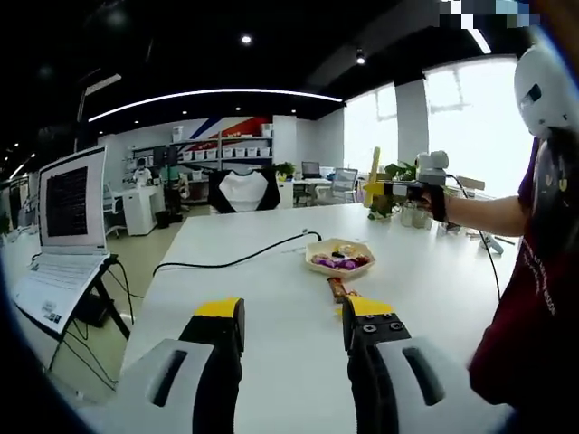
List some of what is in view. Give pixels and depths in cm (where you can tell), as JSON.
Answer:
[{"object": "black cable", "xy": [235, 262]}, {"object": "open laptop", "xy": [63, 203]}, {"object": "wrapped snack bar", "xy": [337, 289], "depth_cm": 40.0}]

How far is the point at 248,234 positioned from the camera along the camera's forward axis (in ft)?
2.509

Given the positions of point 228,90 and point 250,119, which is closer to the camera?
point 228,90

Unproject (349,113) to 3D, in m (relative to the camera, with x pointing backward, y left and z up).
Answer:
(-3.768, -1.244, 2.308)

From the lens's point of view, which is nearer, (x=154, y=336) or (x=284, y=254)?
(x=154, y=336)

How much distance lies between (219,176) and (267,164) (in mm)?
3867

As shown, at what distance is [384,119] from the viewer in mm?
2832

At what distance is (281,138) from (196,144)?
232.8 centimetres

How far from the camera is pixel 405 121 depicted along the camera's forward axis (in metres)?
2.335

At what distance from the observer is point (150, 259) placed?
5.855ft

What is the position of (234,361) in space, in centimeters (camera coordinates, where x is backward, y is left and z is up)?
(-6.3, 2.7, -6.5)

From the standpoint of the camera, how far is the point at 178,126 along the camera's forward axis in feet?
13.443

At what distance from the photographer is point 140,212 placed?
232.2 cm

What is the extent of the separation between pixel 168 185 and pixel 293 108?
12.350 ft

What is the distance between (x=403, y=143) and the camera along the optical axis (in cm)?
247.5

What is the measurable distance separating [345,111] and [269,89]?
187.3 centimetres

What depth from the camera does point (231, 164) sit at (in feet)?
15.104

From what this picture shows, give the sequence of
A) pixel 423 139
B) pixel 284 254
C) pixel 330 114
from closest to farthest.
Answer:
pixel 284 254 < pixel 423 139 < pixel 330 114
